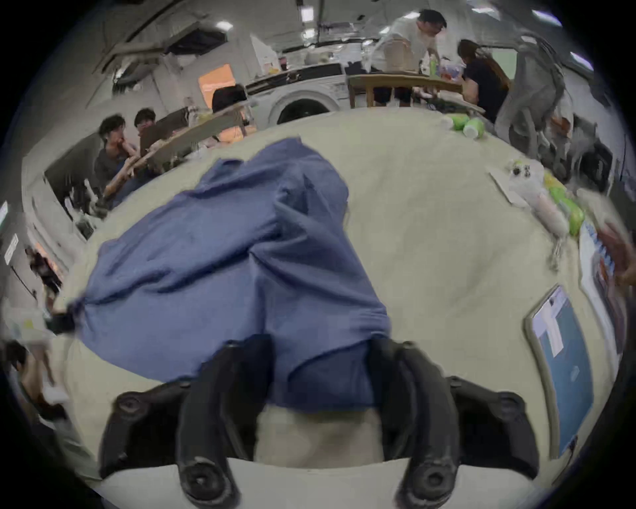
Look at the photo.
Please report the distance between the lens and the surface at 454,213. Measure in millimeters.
144 millimetres.
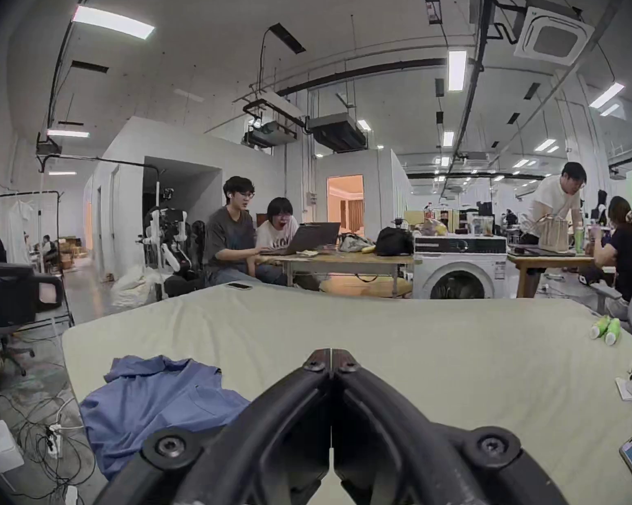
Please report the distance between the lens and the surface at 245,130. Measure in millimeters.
5947 millimetres.
